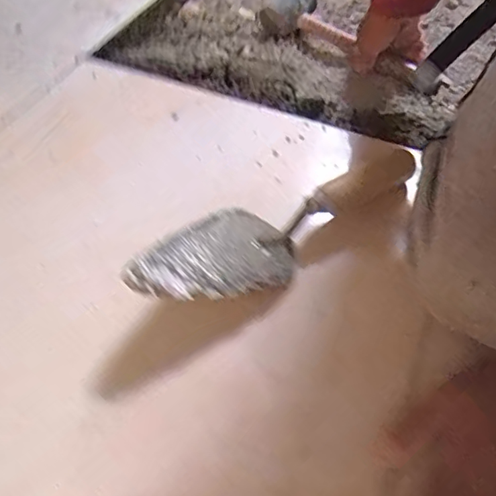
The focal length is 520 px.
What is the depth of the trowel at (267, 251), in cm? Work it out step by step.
Edges: (122, 279), (415, 170)
Real size ≈ 28.4 cm
Apparent size = sqrt((415 - 122)^2 + (279 - 170)^2) = 313 px
Distance from the camera = focal length * real size / apparent size = 520 * 28.4 / 313 = 47.2 cm
